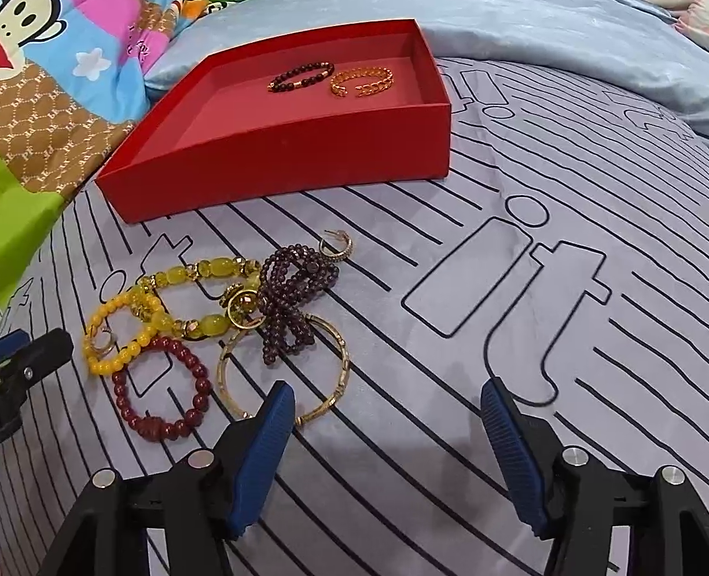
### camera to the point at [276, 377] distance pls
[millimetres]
roughly 150 millimeters

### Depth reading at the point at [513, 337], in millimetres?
roughly 141 millimeters

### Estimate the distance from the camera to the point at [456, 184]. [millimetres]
roughly 199 millimeters

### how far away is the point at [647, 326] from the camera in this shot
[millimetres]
roughly 129 millimeters

